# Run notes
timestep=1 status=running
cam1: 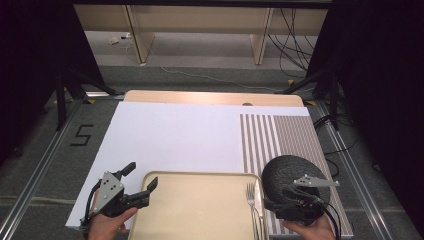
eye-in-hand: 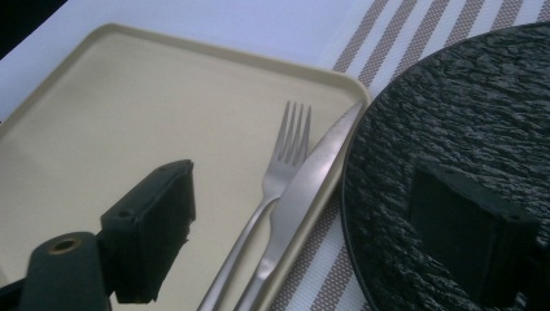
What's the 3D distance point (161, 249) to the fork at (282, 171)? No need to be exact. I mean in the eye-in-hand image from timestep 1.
About 12 cm

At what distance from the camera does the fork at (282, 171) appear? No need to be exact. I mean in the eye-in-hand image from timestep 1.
About 19 cm

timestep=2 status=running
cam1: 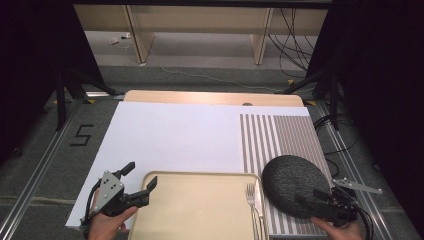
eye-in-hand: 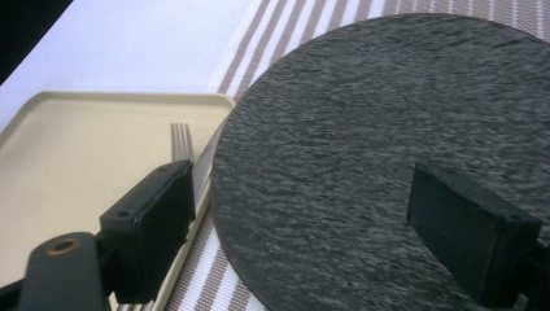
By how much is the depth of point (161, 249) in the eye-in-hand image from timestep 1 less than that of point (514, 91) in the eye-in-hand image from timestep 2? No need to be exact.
8 cm

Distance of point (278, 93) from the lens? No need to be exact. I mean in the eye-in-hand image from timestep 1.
About 23 cm

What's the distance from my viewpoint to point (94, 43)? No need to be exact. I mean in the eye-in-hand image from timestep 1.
About 36 cm

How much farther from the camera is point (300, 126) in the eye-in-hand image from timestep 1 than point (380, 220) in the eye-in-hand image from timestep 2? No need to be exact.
6 cm

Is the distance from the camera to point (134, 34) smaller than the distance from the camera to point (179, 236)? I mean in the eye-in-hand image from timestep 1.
No

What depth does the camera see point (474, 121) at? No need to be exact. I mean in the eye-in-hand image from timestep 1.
About 16 cm

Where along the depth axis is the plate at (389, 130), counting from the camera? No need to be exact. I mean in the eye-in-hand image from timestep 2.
About 17 cm

